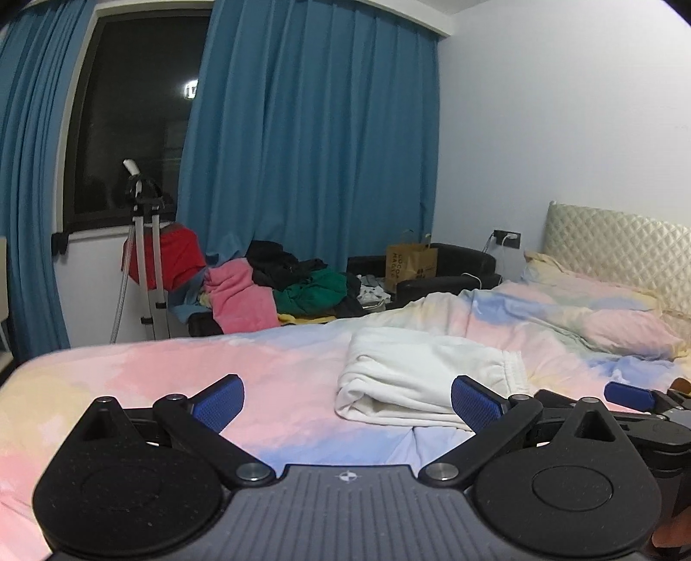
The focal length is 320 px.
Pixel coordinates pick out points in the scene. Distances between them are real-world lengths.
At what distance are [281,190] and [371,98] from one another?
2.658 feet

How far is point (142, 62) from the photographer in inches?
48.70

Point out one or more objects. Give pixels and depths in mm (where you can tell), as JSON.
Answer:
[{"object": "blue curtains", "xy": [311, 143], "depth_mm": 1689}, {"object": "tripod", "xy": [145, 255]}, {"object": "white garment", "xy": [428, 371], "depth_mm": 581}, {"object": "pastel bed cover", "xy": [281, 358], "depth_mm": 684}]

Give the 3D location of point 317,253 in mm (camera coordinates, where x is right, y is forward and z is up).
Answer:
(-183, 1855, 271)

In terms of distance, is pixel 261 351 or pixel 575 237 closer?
pixel 261 351

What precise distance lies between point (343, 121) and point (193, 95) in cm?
91.7

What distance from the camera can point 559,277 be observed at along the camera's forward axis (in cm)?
118.1

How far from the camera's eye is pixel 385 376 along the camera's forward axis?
0.554 m

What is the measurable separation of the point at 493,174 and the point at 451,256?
1.818ft

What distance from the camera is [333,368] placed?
0.662 metres

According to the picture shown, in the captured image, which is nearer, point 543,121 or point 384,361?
point 384,361

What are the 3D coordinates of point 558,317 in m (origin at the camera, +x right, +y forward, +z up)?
(0.671, 0.877, -0.057)

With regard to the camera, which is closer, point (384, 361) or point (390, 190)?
point (384, 361)

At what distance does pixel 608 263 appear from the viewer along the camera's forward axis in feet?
3.432

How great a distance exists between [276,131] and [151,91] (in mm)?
854

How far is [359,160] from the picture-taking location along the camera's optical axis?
1.807 metres

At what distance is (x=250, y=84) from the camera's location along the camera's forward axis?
4.724ft

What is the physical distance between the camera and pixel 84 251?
1375 mm
